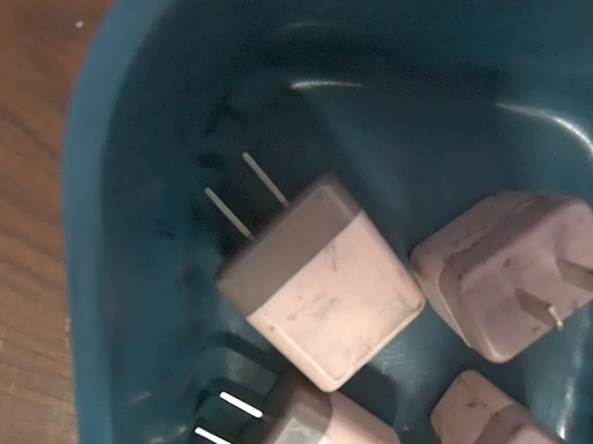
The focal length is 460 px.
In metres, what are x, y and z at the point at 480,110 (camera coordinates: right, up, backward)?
(0.058, 0.033, -0.140)

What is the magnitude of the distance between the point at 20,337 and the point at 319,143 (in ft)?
0.329

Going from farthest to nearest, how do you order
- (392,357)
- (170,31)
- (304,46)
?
(392,357) → (304,46) → (170,31)

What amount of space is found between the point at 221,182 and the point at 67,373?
0.072 m

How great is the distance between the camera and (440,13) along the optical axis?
0.103 meters

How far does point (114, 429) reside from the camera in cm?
8.8

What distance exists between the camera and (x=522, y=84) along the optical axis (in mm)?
133

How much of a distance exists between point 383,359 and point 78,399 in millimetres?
95

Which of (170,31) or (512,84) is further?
(512,84)

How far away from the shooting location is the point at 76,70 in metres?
0.140

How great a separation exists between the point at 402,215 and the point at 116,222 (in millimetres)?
87

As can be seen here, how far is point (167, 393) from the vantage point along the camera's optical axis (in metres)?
0.117

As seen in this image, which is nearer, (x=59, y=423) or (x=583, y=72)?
(x=583, y=72)

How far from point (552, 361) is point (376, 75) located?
115mm

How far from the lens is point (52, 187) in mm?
144

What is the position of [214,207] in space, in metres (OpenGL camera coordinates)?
(-0.021, 0.003, -0.141)

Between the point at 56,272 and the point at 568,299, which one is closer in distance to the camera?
the point at 568,299

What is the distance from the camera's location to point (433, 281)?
121 mm

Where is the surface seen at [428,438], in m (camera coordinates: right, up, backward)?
(0.049, -0.075, -0.157)

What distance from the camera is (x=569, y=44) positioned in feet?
0.344

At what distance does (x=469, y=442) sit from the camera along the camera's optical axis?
0.124 metres

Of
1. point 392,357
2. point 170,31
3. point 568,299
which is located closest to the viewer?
point 170,31

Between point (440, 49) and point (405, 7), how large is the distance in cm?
2.7
